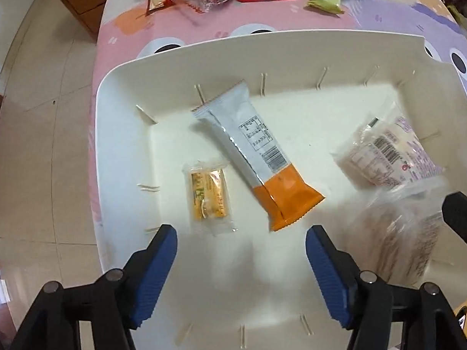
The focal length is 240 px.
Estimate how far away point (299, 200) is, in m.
0.19
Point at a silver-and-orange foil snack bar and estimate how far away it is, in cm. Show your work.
Location: (259, 155)
Opposite edges: (217, 96), (300, 217)
Apparent size = sqrt((300 - 217)^2 + (217 - 96)^2) = 147 px
True size: about 12.9 cm
Distance from the camera = focal length * true size / apparent size = 240 * 12.9 / 147 = 21.1 cm
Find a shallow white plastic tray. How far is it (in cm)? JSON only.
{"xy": [118, 94], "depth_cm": 16.1}
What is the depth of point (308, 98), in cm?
22.3
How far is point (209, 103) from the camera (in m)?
0.21
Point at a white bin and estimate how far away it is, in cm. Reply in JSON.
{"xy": [114, 125], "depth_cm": 16.0}
